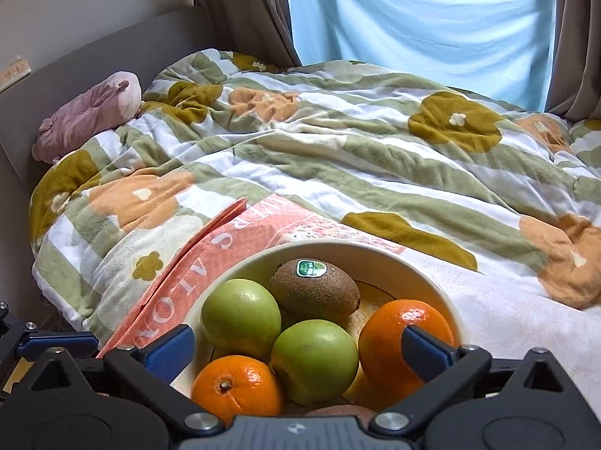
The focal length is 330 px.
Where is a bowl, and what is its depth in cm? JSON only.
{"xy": [382, 276], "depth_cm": 24.6}
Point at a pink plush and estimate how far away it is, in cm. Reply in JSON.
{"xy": [113, 100], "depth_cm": 78.8}
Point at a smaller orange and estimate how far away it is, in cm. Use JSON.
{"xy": [236, 384], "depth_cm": 17.0}
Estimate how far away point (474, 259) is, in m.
0.475
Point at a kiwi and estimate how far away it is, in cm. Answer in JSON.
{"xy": [315, 290], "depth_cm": 21.7}
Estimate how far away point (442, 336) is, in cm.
17.5
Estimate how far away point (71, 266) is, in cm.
59.5
